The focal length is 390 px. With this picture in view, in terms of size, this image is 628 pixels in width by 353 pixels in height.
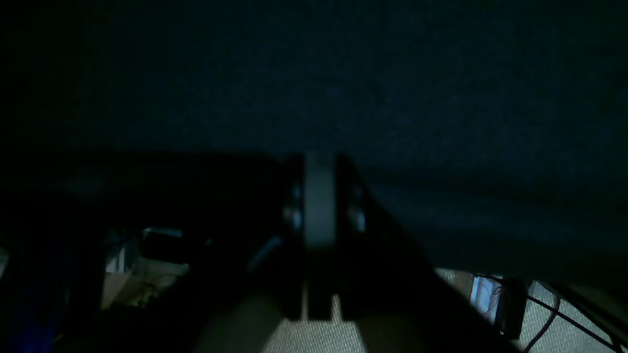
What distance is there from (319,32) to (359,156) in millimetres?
40

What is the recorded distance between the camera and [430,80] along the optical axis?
0.398 ft

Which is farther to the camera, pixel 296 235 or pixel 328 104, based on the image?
pixel 328 104

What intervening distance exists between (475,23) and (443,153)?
39mm

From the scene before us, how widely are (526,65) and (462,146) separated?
0.03 meters

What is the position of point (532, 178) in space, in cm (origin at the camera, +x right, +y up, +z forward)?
(6.7, -0.1, 12.0)

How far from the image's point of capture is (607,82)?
0.12m

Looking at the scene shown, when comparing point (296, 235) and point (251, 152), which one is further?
point (251, 152)

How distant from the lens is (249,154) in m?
0.13

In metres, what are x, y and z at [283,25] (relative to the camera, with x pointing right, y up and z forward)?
(-0.009, 0.047, 0.125)

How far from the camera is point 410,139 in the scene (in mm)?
123

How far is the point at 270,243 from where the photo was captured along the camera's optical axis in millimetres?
84

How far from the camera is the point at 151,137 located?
0.13 m

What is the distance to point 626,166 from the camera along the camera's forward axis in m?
0.12

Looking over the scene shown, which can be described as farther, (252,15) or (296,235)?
(252,15)

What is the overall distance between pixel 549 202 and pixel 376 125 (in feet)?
0.19

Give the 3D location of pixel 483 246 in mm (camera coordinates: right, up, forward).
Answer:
(53, -22, 123)

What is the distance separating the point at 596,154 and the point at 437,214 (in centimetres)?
5.0

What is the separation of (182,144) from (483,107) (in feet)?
0.32

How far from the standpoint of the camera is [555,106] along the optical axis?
0.12 m

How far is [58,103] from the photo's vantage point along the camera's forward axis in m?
0.14
